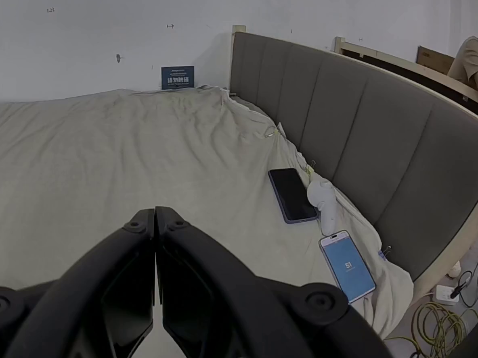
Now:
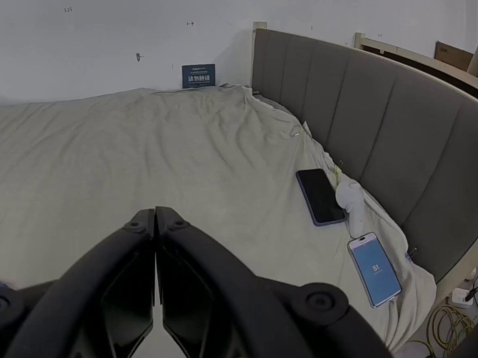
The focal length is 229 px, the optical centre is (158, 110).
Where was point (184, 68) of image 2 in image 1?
[163, 69]
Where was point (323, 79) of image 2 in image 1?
[297, 81]
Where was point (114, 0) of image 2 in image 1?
[96, 1]
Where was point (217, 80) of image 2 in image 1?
[196, 82]
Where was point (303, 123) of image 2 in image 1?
[278, 124]
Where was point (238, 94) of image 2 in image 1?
[215, 96]
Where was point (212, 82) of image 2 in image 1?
[190, 84]
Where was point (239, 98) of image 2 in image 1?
[216, 99]
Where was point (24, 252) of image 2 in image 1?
[3, 247]
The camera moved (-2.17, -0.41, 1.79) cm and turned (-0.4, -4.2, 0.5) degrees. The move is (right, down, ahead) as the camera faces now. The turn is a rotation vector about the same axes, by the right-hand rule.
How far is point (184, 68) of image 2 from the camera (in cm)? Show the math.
Match in image 1: (163, 69)
Lens distortion: small
With the camera's turn undone = (163, 69) rotated by (0.4, 4.2, -0.5) degrees = (180, 67)
Disparity in x = 180 - 184 = -4 px, too small to triangulate
Depth by eye ~ 118.8 cm
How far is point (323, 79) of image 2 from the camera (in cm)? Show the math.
Match in image 1: (297, 81)
Lens distortion: too large to triangulate
Depth by eye ~ 54.3 cm
